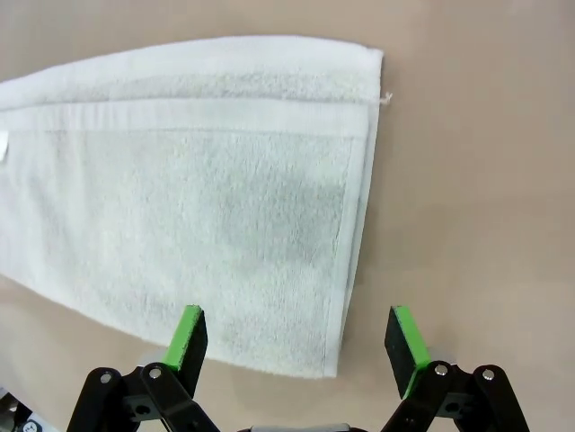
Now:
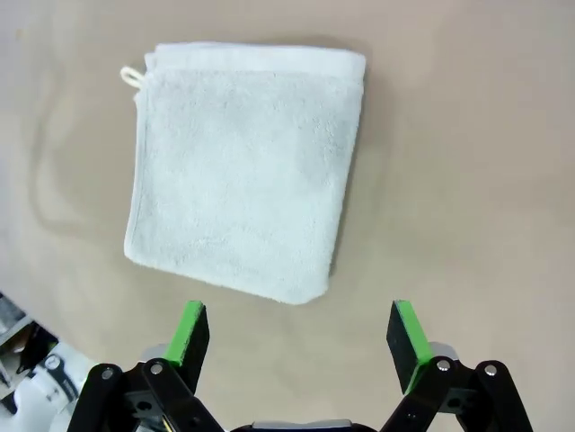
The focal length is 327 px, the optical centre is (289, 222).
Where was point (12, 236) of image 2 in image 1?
out of view
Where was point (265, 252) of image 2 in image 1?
hidden
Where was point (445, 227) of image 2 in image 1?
[412, 271]
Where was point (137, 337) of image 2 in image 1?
hidden
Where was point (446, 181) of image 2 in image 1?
[405, 208]
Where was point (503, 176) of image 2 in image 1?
[488, 188]
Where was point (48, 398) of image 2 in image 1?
out of view
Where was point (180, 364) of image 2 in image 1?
on the gripper
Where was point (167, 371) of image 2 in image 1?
on the gripper
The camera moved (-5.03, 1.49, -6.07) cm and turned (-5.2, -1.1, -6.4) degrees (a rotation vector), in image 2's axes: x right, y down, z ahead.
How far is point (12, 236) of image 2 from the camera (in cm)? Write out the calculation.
Same point in image 1: out of view, so can't triangulate
Estimated depth ~ 39.5 cm
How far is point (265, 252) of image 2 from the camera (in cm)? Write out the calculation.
Same point in image 1: hidden, so can't triangulate
Estimated depth ~ 25.7 cm
